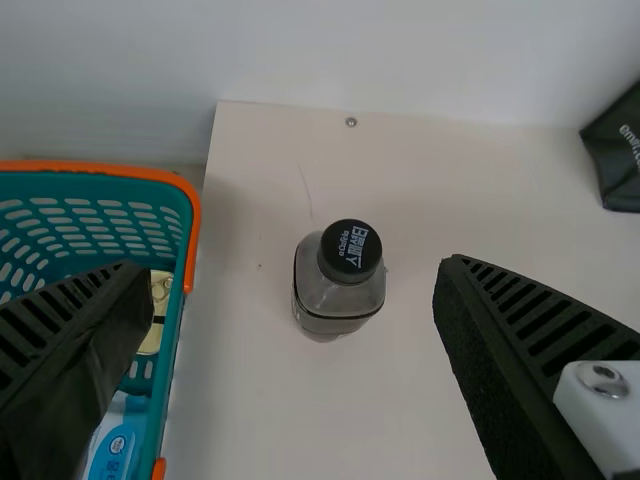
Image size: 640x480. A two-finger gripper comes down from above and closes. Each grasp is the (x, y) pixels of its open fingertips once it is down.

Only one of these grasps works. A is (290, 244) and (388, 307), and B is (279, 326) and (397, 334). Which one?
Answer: A

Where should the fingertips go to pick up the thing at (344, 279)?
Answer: [[336, 212], [363, 327]]

